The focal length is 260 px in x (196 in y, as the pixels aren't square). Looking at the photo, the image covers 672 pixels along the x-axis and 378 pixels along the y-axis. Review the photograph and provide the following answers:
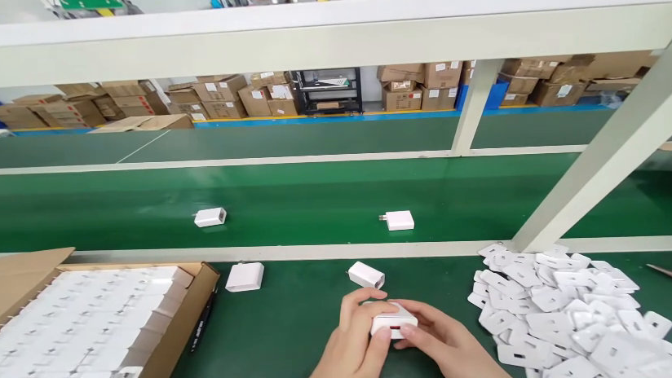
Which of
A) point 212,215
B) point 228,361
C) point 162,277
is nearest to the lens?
point 228,361

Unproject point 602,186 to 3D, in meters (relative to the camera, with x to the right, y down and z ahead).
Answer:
(0.336, -0.004, 0.298)

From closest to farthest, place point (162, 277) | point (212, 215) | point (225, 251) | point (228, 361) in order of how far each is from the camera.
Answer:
1. point (228, 361)
2. point (162, 277)
3. point (225, 251)
4. point (212, 215)

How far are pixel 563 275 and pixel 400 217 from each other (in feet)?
0.978

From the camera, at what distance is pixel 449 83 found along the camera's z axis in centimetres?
259.5

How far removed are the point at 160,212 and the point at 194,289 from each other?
0.367 metres

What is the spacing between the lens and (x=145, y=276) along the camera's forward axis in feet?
1.461

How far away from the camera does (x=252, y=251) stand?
53.2 cm

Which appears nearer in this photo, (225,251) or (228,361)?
(228,361)

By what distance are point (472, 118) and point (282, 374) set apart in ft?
2.600

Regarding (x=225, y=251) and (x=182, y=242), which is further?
(x=182, y=242)

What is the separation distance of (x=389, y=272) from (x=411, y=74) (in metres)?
3.071

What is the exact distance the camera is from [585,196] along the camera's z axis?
0.314 metres

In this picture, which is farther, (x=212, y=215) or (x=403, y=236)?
(x=212, y=215)

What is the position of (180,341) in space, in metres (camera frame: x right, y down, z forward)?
(-0.220, 0.288, 0.377)

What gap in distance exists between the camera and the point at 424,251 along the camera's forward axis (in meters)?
0.472

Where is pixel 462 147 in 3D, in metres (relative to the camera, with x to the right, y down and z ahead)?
(0.379, -0.165, 0.749)

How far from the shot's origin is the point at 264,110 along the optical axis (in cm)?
337.0

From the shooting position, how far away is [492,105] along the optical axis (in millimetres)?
2870

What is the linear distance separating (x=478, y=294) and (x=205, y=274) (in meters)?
0.444

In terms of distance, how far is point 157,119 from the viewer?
1.533 m

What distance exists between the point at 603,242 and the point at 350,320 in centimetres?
52.5

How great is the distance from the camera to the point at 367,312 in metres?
0.271
